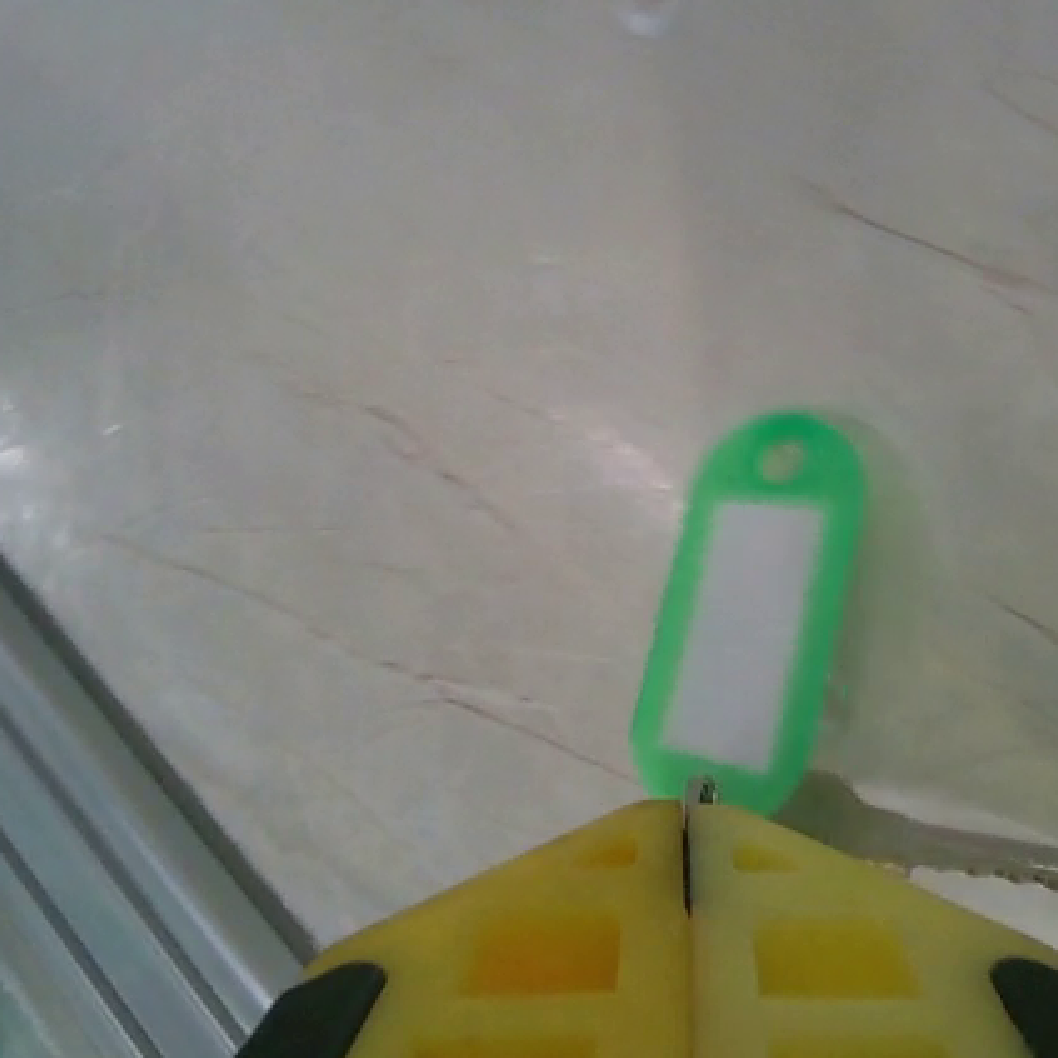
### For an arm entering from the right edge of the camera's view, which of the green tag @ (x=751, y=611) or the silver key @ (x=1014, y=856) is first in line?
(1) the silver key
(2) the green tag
1

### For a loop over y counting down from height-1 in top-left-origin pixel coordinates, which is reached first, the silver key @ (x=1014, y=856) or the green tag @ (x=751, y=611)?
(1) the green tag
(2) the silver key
2

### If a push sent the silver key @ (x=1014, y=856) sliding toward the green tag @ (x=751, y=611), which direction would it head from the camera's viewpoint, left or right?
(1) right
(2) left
2

